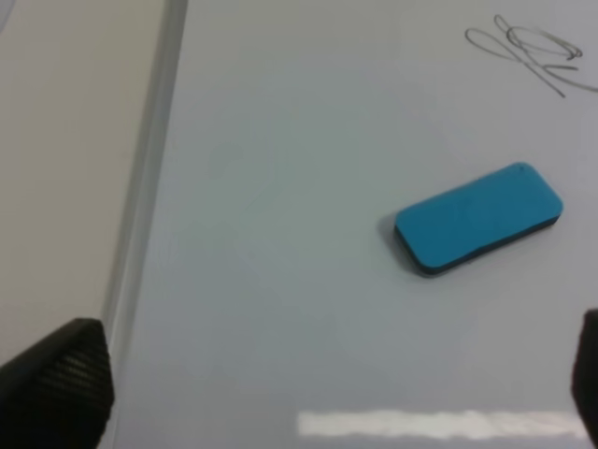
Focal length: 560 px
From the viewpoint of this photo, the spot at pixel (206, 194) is 0.439 metres away.
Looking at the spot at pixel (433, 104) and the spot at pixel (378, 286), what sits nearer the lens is the spot at pixel (378, 286).
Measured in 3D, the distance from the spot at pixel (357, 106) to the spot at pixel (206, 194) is 0.145 metres.
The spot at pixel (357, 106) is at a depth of 0.472 metres.
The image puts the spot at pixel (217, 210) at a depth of 0.430 metres.
